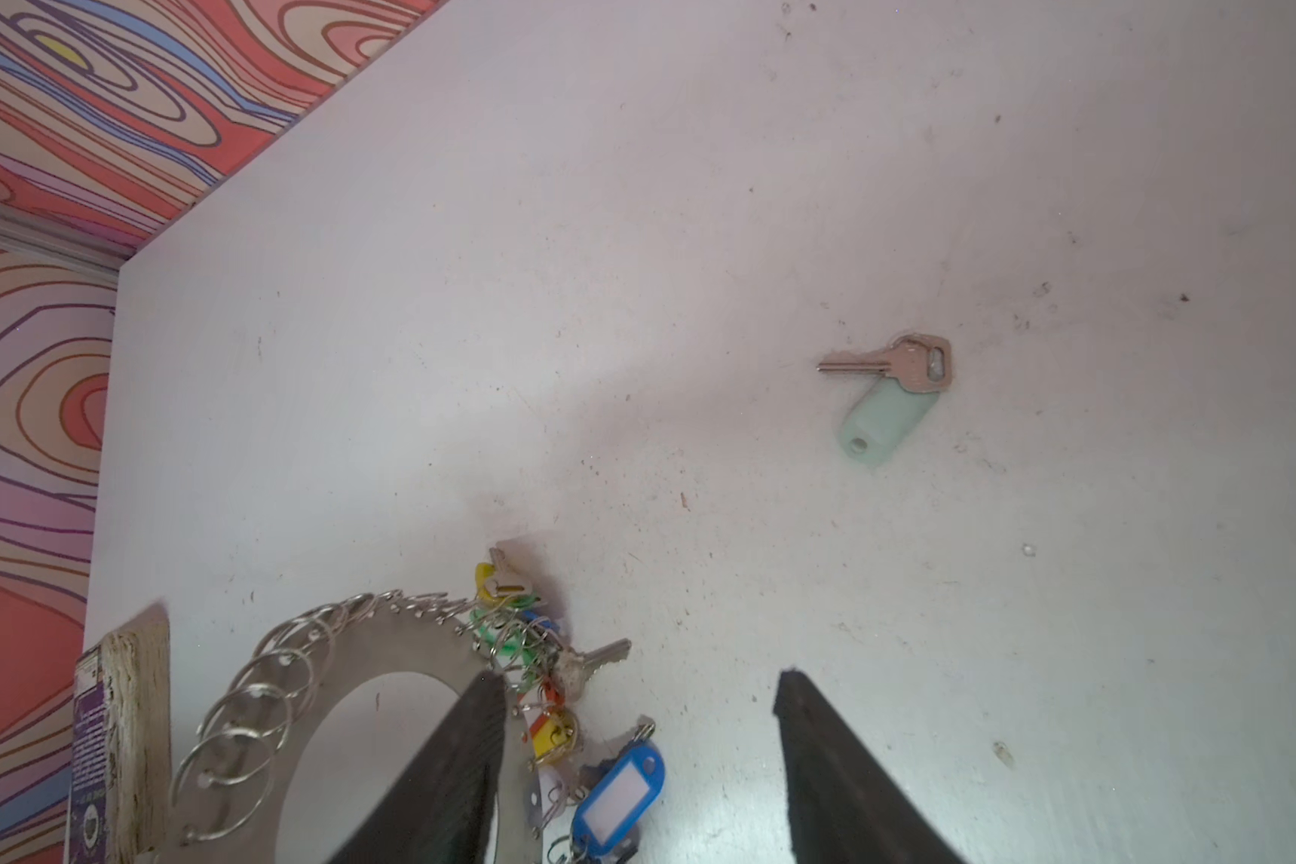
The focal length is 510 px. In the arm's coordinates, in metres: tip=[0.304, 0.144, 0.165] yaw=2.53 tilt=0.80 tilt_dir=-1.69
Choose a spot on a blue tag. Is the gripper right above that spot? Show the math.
Blue tag: at (629, 786)
Spot straight below the gripper: (790, 604)
Error right in the image: about -0.076 m
Error up in the image: about -0.079 m
Image right, in the arm's axes = (cos(yaw), sin(yaw)) = (cos(2.53), sin(2.53)) = (-0.819, 0.574)
Image up, in the arm's axes = (-sin(yaw), cos(yaw)) = (-0.574, -0.819)
Move = error right * image right + error up * image up = -0.076 * (-0.819, 0.574) + (-0.079) * (-0.574, -0.819) = (0.108, 0.021) m
Goal = tip + move = (0.304, 0.144) + (0.108, 0.021) = (0.412, 0.165) m
Distance to move = sqrt(0.108^2 + 0.021^2) = 0.110 m
Lined up (within 0.02 m)? 0.110 >= 0.02, so no
